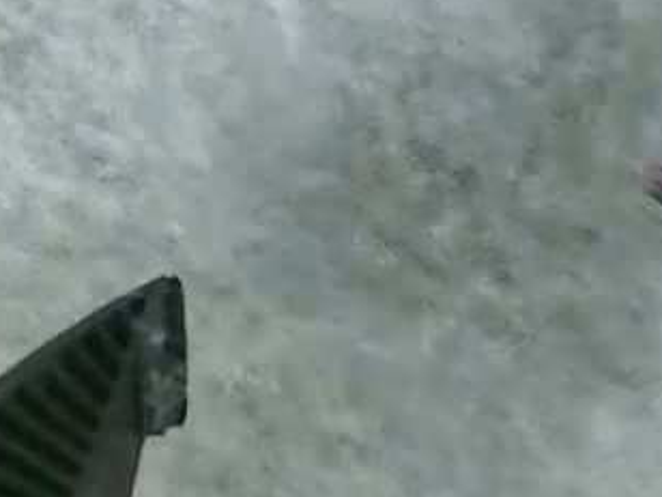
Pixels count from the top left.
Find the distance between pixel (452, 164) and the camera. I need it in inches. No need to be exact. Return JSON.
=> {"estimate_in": 7}
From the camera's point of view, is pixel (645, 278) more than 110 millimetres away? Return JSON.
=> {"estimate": true}
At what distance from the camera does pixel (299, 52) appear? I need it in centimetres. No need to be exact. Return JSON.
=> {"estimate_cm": 17}
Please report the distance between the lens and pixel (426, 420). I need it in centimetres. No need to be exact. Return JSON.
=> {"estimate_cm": 19}
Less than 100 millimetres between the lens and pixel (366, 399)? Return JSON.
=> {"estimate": false}
